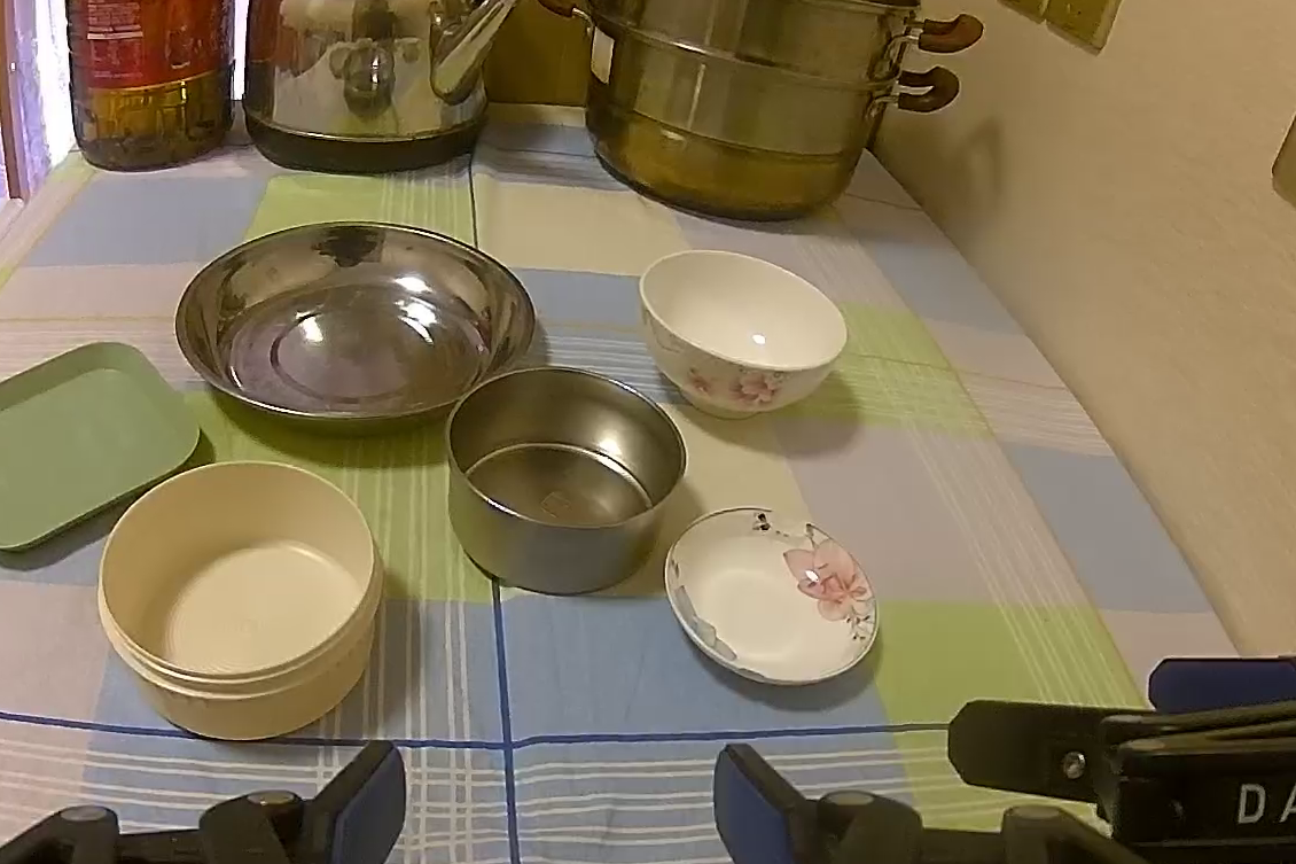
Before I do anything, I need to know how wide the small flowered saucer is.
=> ~106 mm
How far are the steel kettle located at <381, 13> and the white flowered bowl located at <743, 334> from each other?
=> ~402 mm
